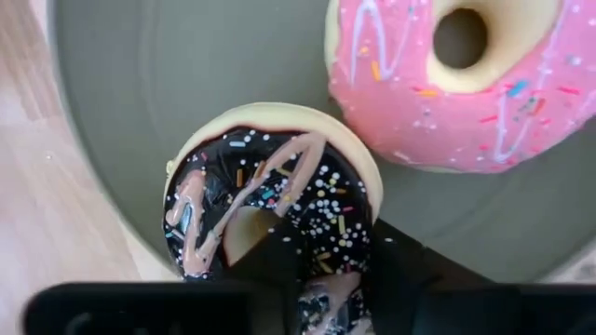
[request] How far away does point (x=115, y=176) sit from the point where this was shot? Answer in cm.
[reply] 12.4 cm.
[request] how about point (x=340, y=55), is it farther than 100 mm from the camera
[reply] No.
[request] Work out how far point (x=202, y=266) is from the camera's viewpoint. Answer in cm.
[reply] 9.5 cm.
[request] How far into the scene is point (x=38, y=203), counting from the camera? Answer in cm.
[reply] 16.4 cm.
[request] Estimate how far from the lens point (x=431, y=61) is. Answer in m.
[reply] 0.083 m.
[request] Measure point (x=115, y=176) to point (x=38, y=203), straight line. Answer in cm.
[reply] 8.0 cm.
